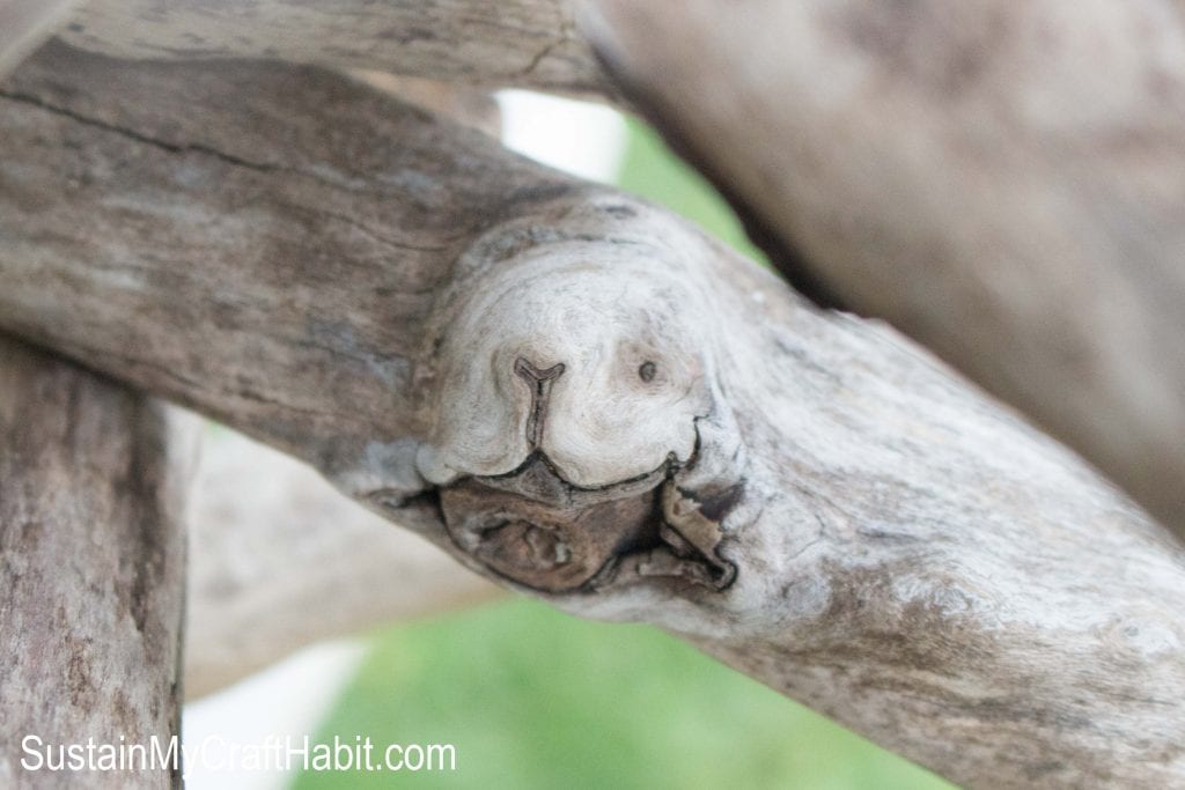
What's the depth to point (x=800, y=376), in cm? Number only.
31.9
Estimate the camera's range to point (x=686, y=113). In cm, please. Number only.
24.3
What is the depth value of the animal face shaped knot @ (x=574, y=423), in cm? Number only.
28.9
